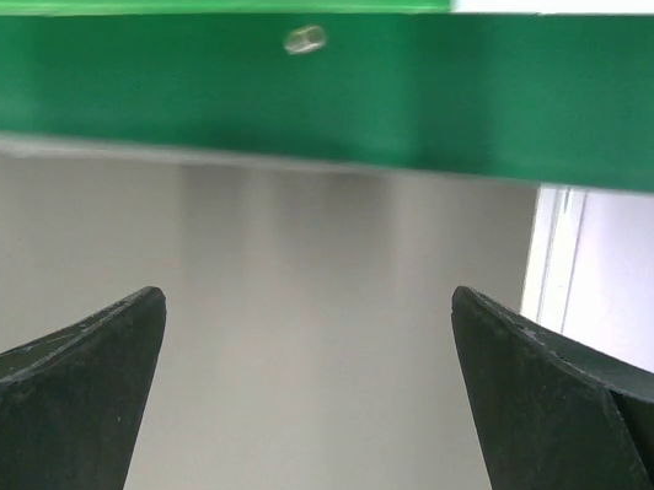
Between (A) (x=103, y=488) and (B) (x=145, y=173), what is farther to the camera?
(B) (x=145, y=173)

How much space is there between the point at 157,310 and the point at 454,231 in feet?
0.428

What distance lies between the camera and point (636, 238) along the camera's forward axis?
0.229 m

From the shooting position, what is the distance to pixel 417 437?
0.808 feet

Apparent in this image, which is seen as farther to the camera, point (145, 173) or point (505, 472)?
point (145, 173)

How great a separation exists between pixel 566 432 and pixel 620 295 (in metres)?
0.186

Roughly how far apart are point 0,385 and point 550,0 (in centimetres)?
12.6

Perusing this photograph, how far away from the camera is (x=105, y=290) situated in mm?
197

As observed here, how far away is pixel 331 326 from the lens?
0.719ft

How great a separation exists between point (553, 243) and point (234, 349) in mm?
160

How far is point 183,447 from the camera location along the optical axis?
0.226m

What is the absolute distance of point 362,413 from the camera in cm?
23.6

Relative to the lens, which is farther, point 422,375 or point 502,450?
point 422,375

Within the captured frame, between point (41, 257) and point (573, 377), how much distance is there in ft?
0.620

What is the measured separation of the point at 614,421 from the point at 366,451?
19.1cm

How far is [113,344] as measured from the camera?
111mm

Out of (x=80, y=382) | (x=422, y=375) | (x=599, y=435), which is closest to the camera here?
(x=599, y=435)

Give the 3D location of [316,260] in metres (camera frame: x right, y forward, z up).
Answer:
(-0.005, 0.208, -0.007)

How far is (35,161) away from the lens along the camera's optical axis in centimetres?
17.7

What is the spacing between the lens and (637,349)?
24.4 centimetres

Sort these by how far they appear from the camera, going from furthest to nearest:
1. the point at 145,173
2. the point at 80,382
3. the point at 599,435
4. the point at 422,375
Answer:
the point at 422,375 > the point at 145,173 > the point at 80,382 > the point at 599,435

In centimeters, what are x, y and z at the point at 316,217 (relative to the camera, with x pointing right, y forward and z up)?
(-0.4, 20.2, 1.1)

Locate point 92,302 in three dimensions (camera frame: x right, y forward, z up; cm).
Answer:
(-9.7, 19.8, -2.4)
